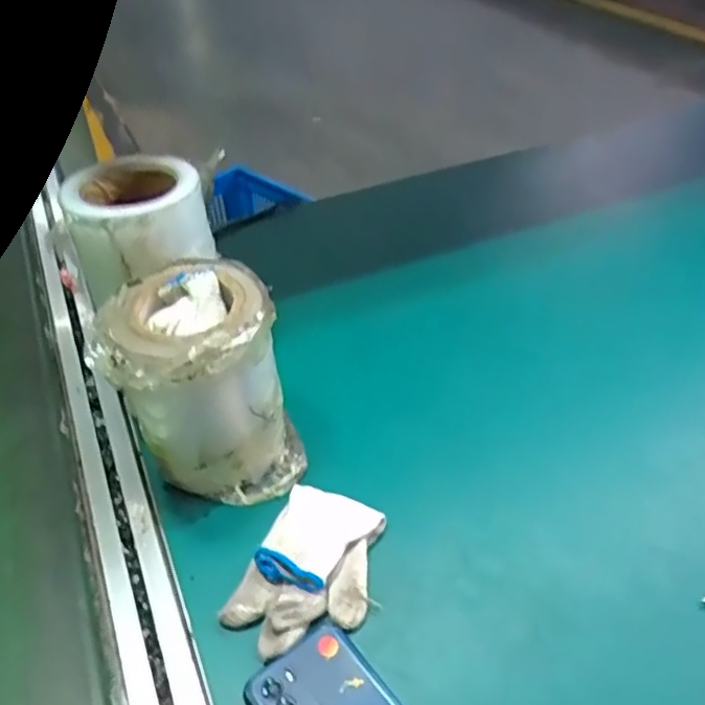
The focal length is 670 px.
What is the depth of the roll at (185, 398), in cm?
54.4
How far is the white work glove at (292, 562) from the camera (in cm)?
48.5
